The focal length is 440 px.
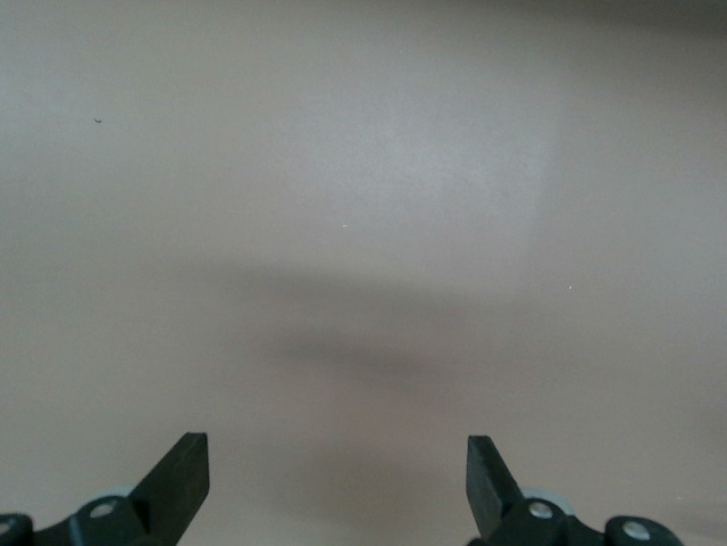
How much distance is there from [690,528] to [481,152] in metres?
0.542

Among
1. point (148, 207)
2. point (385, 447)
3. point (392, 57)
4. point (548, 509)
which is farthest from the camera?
point (385, 447)

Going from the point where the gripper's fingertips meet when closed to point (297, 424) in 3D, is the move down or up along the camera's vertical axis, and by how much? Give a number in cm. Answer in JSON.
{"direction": "down", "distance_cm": 12.3}

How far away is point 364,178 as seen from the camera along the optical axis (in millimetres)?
503

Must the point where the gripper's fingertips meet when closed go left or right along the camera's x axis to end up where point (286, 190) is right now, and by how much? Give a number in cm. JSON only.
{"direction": "left", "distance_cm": 8.2}

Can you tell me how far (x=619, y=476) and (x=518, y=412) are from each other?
15.6 cm

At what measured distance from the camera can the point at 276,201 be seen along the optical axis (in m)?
0.511

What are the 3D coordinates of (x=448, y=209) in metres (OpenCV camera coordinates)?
(0.093, -0.078, 0.505)

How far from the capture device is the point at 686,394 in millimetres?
529

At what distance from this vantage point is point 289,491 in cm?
57.0

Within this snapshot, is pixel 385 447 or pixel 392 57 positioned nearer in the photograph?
pixel 392 57

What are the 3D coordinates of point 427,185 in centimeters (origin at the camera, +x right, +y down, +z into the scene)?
(6.9, -10.5, 50.2)

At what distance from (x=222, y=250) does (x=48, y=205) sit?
0.707ft

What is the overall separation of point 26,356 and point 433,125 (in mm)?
576

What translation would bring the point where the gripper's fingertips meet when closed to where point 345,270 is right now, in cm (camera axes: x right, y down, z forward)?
(-1.5, -7.1, 35.7)

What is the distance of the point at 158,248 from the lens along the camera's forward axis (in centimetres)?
52.5

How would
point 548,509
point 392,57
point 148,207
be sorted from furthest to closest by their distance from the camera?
point 148,207 > point 392,57 > point 548,509

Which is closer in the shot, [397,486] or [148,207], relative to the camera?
[148,207]

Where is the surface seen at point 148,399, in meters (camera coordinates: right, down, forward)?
(-0.278, 0.155, 0.556)

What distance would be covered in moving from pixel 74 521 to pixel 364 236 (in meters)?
0.431

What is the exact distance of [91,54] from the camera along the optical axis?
1.615 ft

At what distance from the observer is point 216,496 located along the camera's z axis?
57.5 centimetres

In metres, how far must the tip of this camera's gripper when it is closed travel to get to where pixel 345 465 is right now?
0.435

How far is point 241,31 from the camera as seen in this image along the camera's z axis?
0.483m

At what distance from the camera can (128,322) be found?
0.541 meters

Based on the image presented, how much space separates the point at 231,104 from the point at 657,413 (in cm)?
62.6

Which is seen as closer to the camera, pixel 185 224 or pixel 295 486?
pixel 185 224
